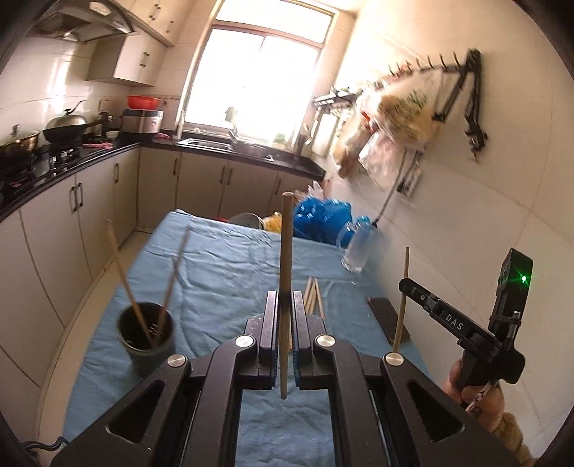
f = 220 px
- Please tell me whether the surface at 270,380 or the surface at 456,186 is farther from the camera.
Options: the surface at 270,380 | the surface at 456,186
- the surface at 456,186
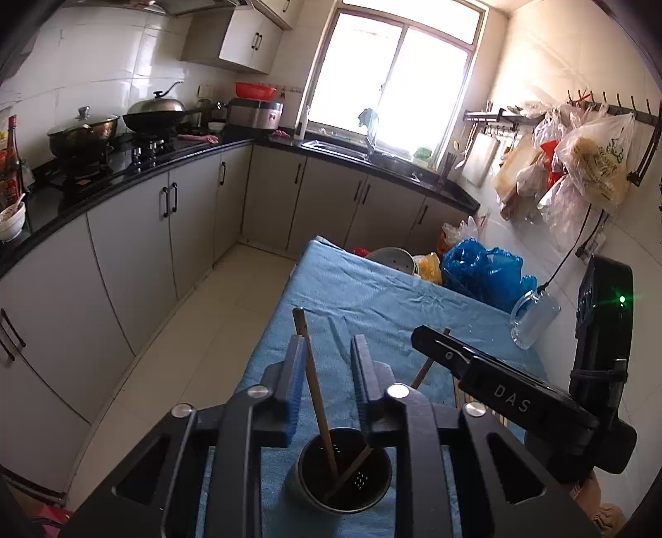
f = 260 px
- Please tell me whether the surface at 488,209 or the surface at 313,323 is farther from the camera.
Options: the surface at 488,209 | the surface at 313,323
- the surface at 488,209
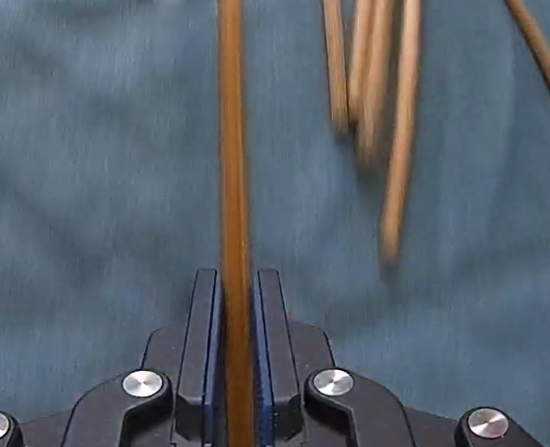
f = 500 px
- Please tell me whether the surface at 138,106 or the surface at 315,0 is farther from the camera.
Options: the surface at 315,0 | the surface at 138,106
- the surface at 315,0
